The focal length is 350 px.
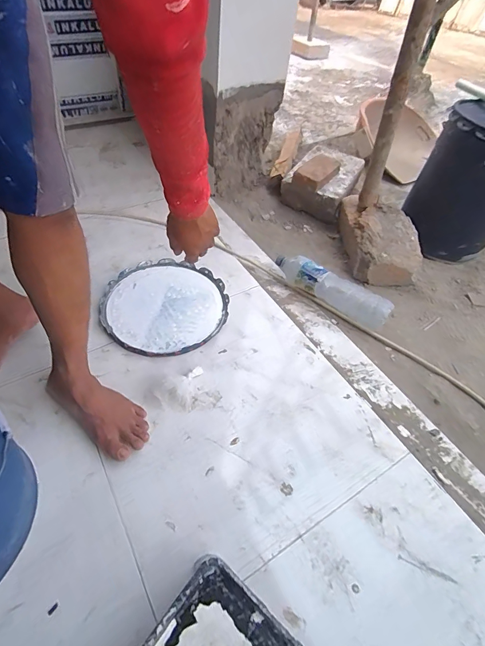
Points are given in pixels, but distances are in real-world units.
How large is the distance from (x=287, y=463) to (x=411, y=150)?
64.53 inches

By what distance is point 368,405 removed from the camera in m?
0.756

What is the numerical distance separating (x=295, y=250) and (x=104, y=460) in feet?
2.517

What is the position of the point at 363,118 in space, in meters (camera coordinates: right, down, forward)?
(0.500, -0.852, 1.424)

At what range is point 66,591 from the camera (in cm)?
51.6

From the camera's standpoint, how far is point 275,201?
4.016ft

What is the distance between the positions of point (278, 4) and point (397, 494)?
121.0 cm

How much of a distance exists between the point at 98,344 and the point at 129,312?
0.343ft

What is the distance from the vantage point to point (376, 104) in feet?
4.592

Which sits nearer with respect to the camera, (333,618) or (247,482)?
(333,618)

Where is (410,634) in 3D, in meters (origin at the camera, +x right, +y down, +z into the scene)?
(0.229, 0.424, 0.536)

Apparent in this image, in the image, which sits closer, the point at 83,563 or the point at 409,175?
the point at 83,563

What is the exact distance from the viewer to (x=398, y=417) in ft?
2.494

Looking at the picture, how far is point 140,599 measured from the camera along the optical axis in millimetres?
521

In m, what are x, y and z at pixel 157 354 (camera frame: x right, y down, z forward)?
(-0.186, 0.065, 0.766)

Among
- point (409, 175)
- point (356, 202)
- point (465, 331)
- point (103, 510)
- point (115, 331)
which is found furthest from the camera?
point (409, 175)

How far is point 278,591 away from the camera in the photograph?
546 millimetres

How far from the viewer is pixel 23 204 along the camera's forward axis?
1.431ft

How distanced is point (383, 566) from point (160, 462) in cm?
38.6

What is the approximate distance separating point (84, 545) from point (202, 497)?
18.8 centimetres

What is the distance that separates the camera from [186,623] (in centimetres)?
46.6

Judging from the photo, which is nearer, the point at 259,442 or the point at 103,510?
the point at 103,510

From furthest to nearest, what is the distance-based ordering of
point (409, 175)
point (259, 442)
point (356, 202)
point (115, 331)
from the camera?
point (409, 175)
point (356, 202)
point (115, 331)
point (259, 442)
